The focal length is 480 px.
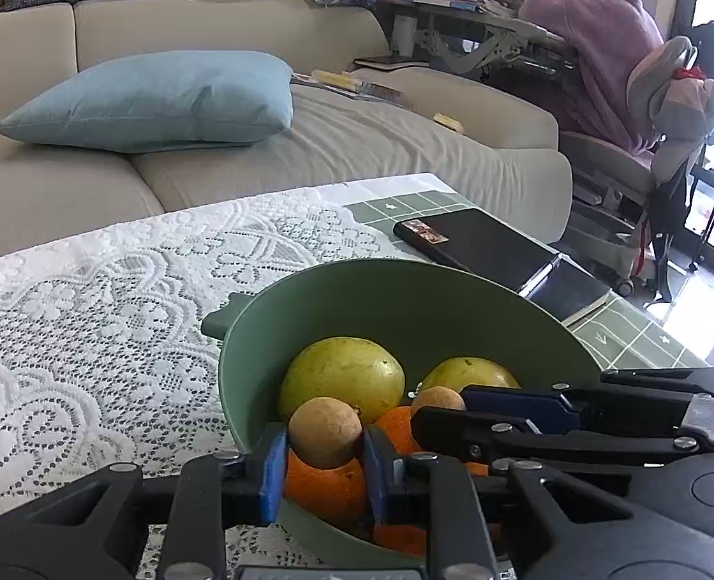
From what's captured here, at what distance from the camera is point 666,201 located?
1.232 m

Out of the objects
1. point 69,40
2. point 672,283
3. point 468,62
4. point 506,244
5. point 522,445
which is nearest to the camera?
point 522,445

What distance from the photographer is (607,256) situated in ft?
4.553

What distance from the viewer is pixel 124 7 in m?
0.929

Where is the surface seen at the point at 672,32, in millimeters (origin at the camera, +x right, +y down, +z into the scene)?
(1444, -1194, 1567)

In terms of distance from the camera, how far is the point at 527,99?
1.451 m

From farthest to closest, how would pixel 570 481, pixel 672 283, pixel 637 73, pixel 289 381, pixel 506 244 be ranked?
pixel 672 283
pixel 637 73
pixel 506 244
pixel 289 381
pixel 570 481

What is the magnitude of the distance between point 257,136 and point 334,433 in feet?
1.914

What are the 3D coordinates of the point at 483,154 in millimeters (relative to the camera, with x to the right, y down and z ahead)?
(262, -281, 931)

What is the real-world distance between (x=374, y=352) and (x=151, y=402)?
14.2cm

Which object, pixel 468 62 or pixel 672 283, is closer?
pixel 468 62

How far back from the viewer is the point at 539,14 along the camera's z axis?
1.188 metres

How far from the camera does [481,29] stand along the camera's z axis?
137.1 centimetres

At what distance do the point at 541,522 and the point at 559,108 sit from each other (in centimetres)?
157.7

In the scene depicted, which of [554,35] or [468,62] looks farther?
[468,62]

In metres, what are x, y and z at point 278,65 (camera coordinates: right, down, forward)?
(-0.138, -0.414, 0.797)

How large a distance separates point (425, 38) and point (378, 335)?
1.563 metres

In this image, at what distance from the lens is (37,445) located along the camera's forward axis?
0.730 feet

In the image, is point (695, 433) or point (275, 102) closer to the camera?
point (695, 433)

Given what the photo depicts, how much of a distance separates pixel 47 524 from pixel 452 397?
159 mm

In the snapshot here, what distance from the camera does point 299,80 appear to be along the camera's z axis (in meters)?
1.148

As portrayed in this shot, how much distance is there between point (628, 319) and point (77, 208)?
0.632 metres

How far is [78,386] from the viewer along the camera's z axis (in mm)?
266
